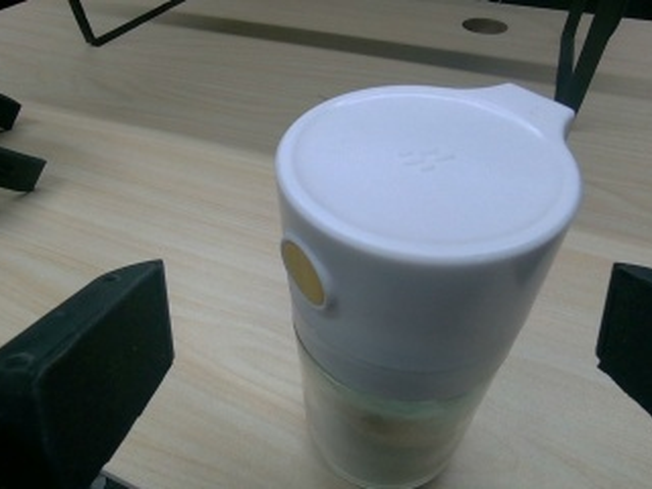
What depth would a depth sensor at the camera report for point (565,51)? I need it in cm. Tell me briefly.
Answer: Along the camera's viewing axis, point (565,51) is 45.0 cm out.
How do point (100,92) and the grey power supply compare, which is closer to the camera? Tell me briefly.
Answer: The camera can't see the grey power supply from here.
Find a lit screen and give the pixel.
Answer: I can't answer that: there isn't a lit screen in the photo.
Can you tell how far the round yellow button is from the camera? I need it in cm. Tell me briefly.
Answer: The z-distance from the camera to the round yellow button is 9.4 cm.
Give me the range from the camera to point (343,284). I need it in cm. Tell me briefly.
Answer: From the viewpoint of this photo, point (343,284) is 8.7 cm away.
